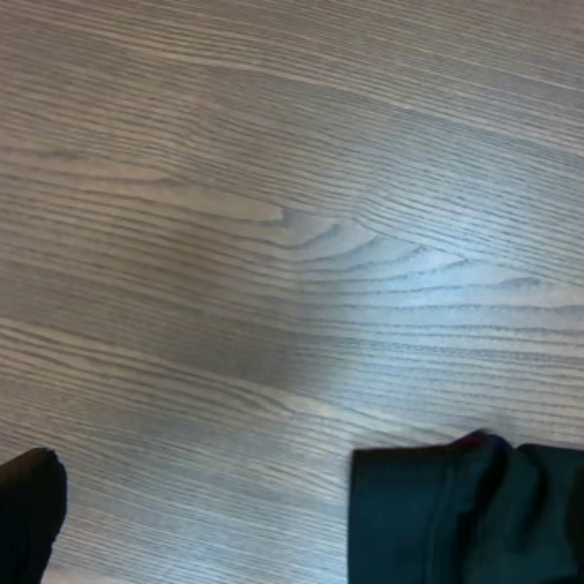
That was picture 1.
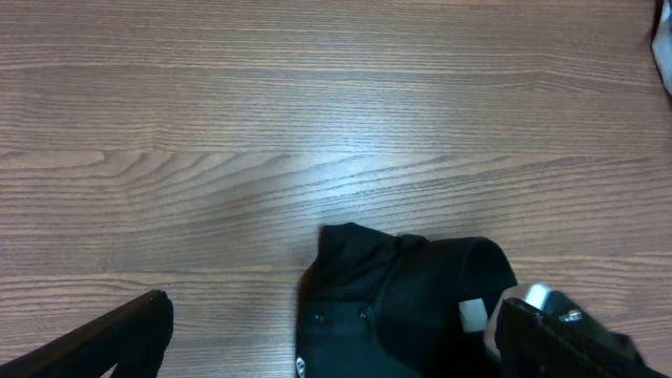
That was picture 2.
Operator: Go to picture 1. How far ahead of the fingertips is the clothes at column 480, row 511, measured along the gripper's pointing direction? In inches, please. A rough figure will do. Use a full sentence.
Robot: The fingertips would come level with the clothes at column 480, row 511 after a forward move of 7 inches.
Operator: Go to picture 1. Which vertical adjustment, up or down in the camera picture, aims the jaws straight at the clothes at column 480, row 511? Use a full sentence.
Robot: To line up on the clothes at column 480, row 511, the camera view shows the gripper should go down.
